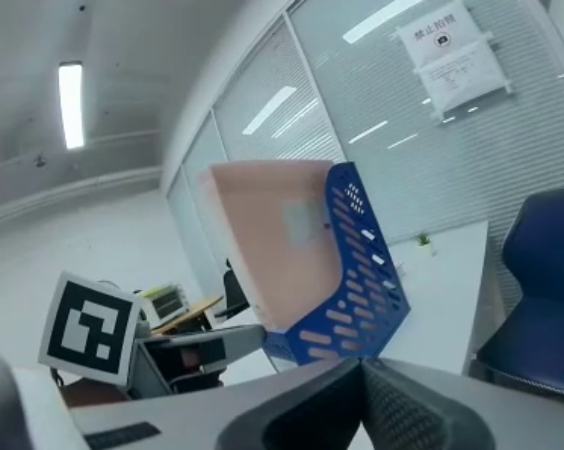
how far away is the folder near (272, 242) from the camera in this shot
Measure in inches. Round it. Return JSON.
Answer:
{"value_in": 11}
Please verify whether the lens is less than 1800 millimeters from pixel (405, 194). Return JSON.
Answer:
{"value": true}
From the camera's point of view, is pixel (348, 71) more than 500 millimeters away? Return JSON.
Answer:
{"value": true}
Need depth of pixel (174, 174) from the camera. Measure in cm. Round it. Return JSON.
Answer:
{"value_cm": 317}
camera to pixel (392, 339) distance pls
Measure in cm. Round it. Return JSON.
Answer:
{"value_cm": 31}
